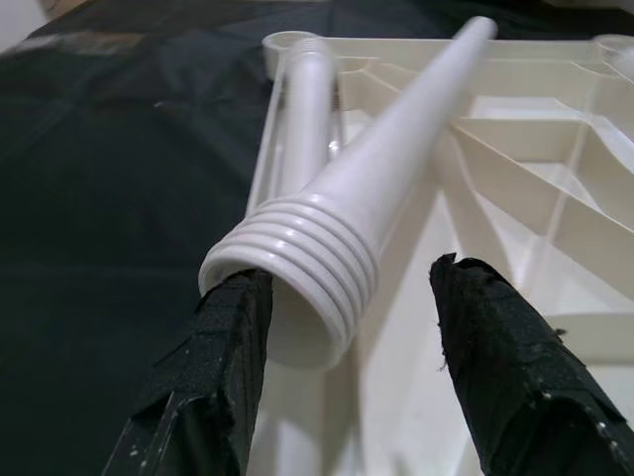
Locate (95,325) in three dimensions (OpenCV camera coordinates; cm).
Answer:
(-11.6, 4.7, 20.1)

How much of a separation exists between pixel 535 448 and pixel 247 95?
38.7cm

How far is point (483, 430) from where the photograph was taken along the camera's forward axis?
0.074 metres

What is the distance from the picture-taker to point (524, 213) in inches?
9.30

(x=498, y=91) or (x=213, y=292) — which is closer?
(x=213, y=292)

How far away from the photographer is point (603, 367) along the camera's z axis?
0.593 feet

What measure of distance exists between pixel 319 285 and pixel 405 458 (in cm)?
8.7

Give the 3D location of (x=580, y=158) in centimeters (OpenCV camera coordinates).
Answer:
(17.8, -5.2, 27.3)

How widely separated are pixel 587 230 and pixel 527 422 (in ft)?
0.634

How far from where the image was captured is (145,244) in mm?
244

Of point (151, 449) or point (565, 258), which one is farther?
point (565, 258)

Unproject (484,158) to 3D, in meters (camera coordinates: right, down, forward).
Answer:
(0.104, -0.048, 0.253)

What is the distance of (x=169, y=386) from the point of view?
6.1cm

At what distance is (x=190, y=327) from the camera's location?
72mm

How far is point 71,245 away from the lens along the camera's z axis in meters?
0.243

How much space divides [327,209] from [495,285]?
48mm

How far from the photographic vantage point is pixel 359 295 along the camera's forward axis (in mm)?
110

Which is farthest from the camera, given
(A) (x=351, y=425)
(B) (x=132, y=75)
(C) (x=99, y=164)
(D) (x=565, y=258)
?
(B) (x=132, y=75)

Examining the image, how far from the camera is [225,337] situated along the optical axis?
0.069m

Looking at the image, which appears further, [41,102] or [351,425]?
[41,102]

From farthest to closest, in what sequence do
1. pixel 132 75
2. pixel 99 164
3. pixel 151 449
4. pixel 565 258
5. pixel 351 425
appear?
pixel 132 75 > pixel 99 164 > pixel 565 258 > pixel 351 425 > pixel 151 449

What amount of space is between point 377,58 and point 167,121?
19.7 cm

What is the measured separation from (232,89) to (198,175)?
15.0 centimetres
